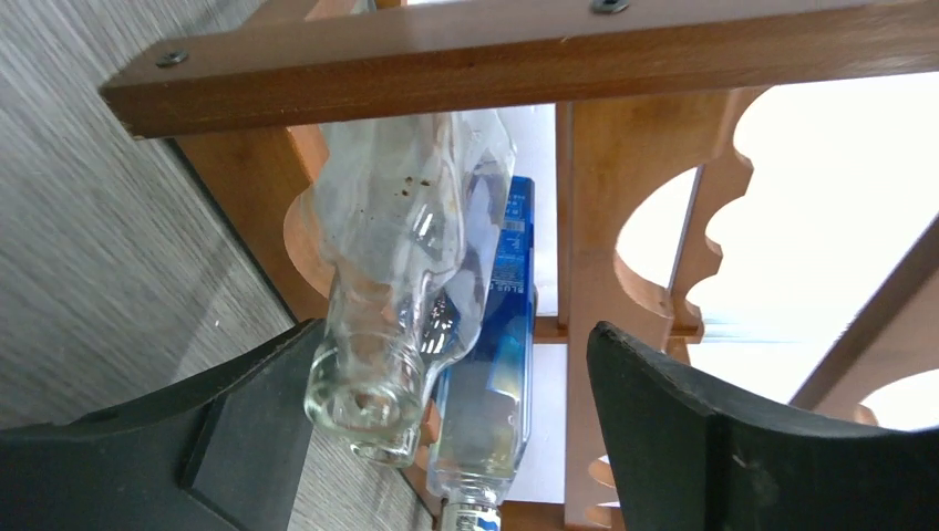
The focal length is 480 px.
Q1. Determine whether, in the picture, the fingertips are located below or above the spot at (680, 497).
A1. In the picture, the fingertips are above the spot at (680, 497).

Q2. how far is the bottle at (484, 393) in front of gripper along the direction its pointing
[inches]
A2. The bottle at (484, 393): 2.4 inches.

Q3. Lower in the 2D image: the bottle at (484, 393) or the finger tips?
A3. The bottle at (484, 393) is lower in the 2D image.

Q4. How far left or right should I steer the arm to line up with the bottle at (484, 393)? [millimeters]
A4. Approximately 17 millimeters to the right.

